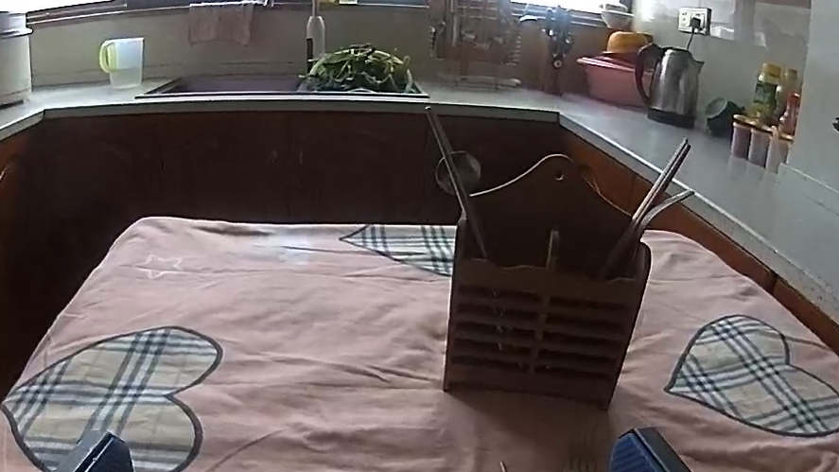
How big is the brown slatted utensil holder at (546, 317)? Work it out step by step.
Actual size ≈ 18.9 cm
Edge pixels: (537, 394), (563, 157)
Size in the image = √((563 - 537)² + (394 - 157)²) = 238 px
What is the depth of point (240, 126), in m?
1.47
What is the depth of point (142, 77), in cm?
189.0
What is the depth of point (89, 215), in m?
1.55
